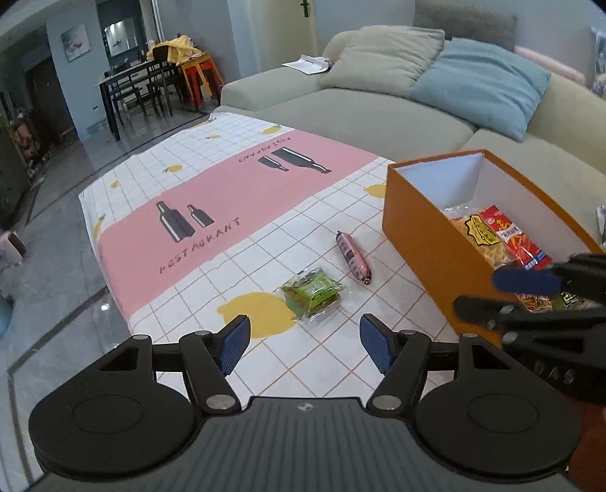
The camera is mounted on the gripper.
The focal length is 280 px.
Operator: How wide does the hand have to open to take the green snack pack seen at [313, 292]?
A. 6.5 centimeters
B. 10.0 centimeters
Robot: A
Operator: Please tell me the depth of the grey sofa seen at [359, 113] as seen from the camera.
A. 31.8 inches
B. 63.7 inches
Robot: A
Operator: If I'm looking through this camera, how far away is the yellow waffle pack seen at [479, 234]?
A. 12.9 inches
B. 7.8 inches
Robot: A
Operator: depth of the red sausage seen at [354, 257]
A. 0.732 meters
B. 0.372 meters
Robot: B
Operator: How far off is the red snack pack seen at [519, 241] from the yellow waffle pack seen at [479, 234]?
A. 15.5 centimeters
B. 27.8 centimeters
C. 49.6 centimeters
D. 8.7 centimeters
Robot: D
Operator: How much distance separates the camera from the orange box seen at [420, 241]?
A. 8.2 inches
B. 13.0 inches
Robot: B
